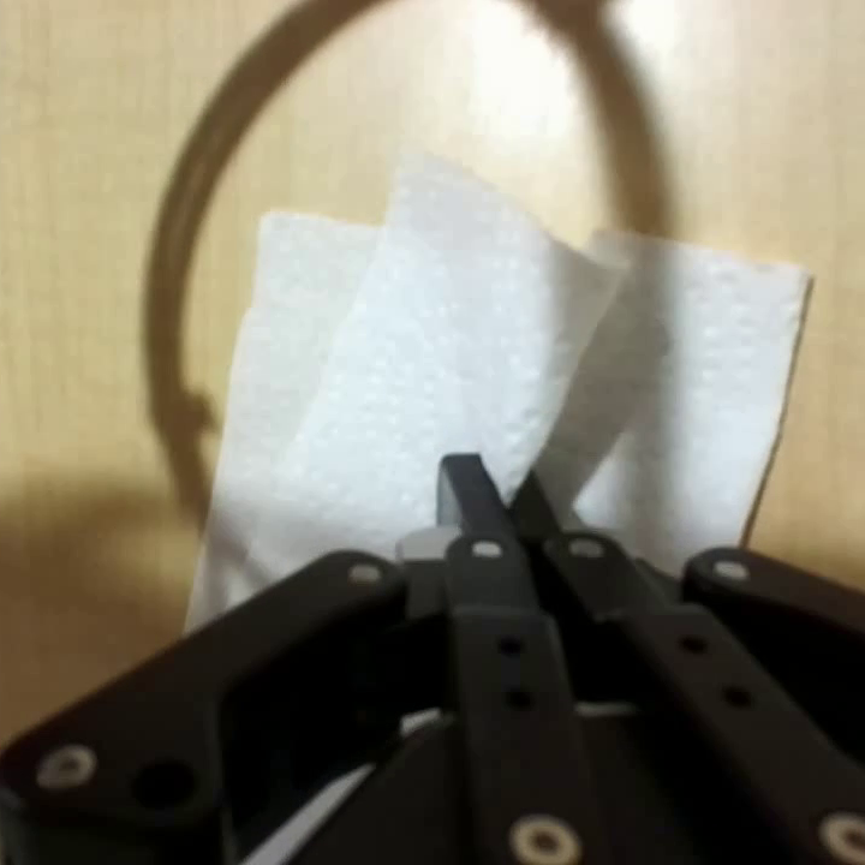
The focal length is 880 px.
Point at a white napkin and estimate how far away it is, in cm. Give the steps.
Pixel: (437, 340)
Edges: (232, 376), (762, 476)
Span in the image = √((762 - 232)² + (476 - 376)²) = 539 px
Physical span ≈ 10.9 cm
Depth = focal length · physical span / span in the image = 880 · 10.9 / 539 = 17.8 cm
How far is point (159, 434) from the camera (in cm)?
21.0
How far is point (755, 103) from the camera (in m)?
0.152
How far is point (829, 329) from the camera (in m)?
0.151
